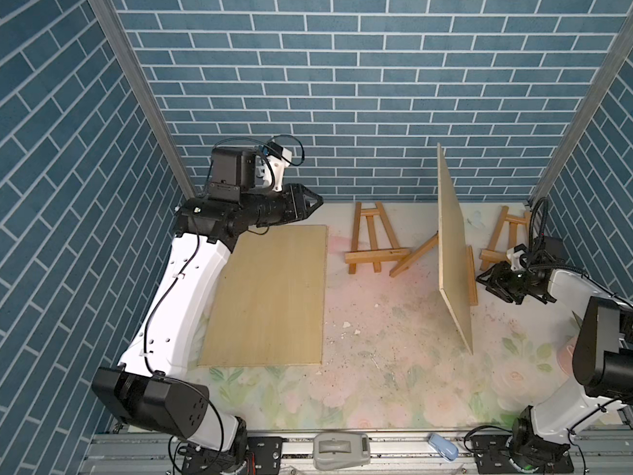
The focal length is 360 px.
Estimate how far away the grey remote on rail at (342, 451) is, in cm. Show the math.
Opposite edges: (342, 432), (342, 470)
Real size: about 7.7 cm
Size in the image = 470 - 432 = 38 px
Depth = focal length * real size / size in the image = 360 * 7.7 / 38 = 72.9 cm
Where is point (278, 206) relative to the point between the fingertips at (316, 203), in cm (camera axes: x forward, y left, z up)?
-10.2, 5.6, -1.4
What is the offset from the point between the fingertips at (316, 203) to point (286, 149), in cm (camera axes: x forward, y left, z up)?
-5.6, 5.0, 9.5
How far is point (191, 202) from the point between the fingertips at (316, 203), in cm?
26.6
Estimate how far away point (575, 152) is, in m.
1.07
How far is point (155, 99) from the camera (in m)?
0.97
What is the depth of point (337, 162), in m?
1.14
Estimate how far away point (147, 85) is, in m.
0.94
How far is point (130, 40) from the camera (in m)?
0.86
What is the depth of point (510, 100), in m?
0.99
